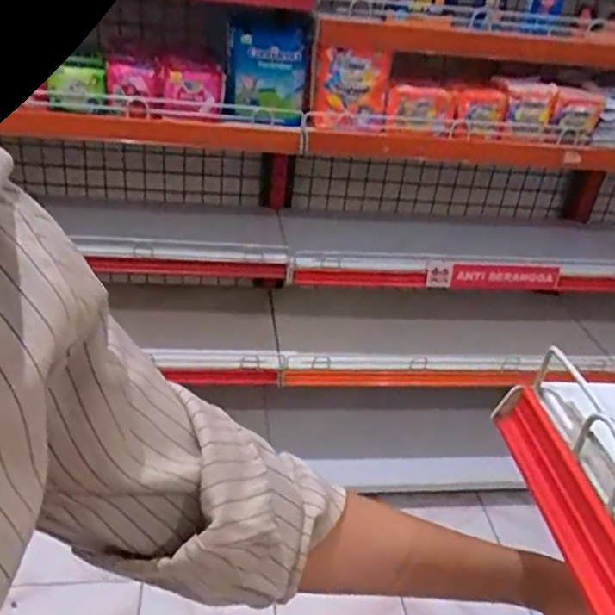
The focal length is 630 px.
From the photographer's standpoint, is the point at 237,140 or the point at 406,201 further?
the point at 406,201

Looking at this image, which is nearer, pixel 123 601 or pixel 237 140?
pixel 237 140

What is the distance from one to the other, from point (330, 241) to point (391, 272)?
20.7 centimetres

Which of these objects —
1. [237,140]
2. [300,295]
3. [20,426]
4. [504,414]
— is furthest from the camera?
[300,295]

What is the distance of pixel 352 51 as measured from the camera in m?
1.147

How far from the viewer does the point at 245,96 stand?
117.5cm

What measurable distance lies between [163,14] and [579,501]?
4.210 feet

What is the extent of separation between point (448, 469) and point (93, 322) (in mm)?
1723

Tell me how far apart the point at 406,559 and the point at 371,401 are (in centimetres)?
156.0

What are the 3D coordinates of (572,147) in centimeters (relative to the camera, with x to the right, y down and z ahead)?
(54.1, -32.7, 129.3)

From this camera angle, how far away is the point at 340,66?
3.837 ft

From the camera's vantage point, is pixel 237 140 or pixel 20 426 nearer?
pixel 20 426

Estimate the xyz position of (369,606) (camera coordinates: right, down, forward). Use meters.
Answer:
(0.121, 0.587, 1.242)

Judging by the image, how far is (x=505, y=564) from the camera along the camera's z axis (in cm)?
44.3

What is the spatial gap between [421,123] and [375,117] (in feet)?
0.291

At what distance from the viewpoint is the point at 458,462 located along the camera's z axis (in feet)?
6.003

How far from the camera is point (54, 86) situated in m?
1.106

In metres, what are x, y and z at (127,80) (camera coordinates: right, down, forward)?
(-0.318, -0.400, 1.115)

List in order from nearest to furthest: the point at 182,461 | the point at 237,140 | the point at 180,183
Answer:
the point at 182,461, the point at 237,140, the point at 180,183

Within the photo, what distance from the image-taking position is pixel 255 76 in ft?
3.779

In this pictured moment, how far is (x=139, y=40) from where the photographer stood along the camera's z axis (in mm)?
1345

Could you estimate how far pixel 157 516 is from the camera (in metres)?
0.325

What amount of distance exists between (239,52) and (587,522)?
1.028 m
